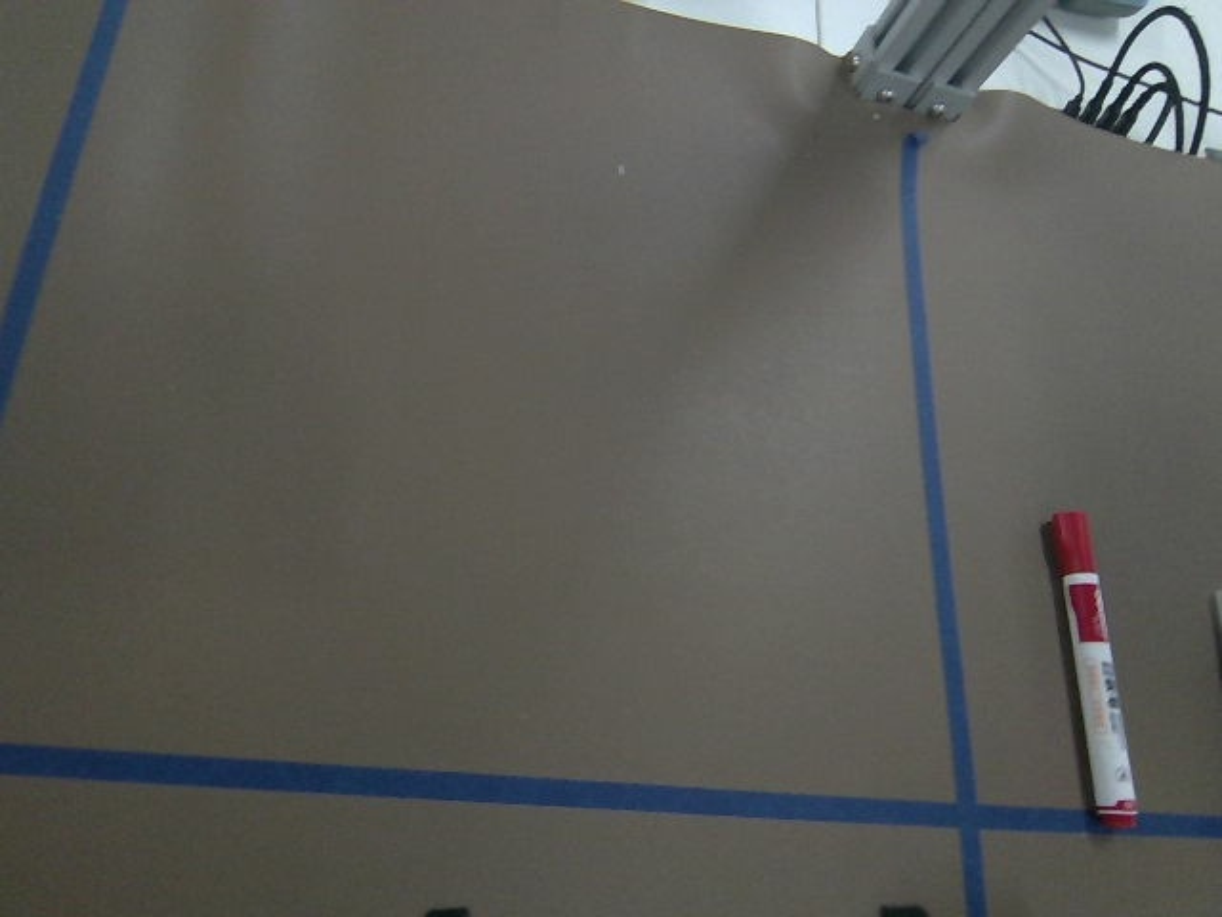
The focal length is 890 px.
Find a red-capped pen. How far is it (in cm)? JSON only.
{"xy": [1072, 526], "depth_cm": 42.8}
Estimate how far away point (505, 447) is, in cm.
37.5
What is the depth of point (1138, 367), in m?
0.479
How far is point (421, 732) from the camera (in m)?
0.338
